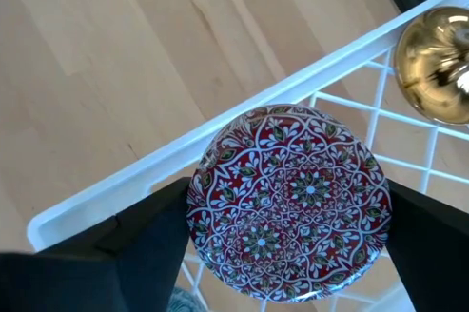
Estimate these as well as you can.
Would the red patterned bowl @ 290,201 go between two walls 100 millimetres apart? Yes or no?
Yes.
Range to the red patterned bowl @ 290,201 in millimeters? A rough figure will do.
90 millimetres.
